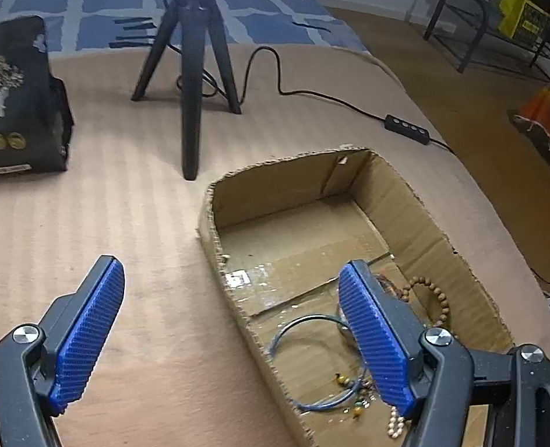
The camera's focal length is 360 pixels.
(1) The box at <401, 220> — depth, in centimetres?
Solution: 31 cm.
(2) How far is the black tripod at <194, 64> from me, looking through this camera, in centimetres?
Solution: 28 cm.
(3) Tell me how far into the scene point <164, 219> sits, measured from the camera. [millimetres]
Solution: 294 mm.
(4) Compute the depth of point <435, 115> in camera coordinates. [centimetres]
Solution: 121 cm.
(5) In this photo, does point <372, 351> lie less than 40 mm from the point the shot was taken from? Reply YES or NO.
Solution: NO.
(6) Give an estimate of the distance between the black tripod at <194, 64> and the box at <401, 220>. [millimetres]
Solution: 225 mm.
